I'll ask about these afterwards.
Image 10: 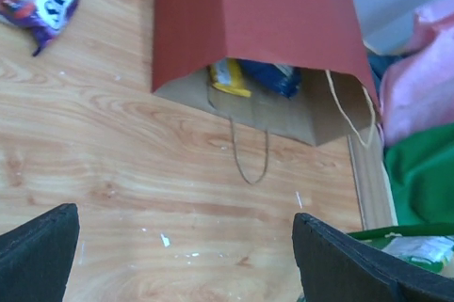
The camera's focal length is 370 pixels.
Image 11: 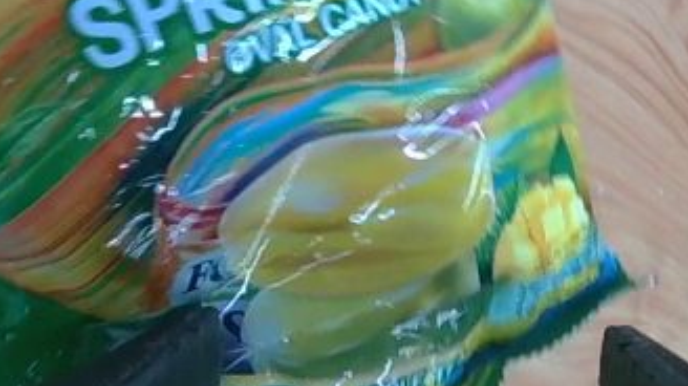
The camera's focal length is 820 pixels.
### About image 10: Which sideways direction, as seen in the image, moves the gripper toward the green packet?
right

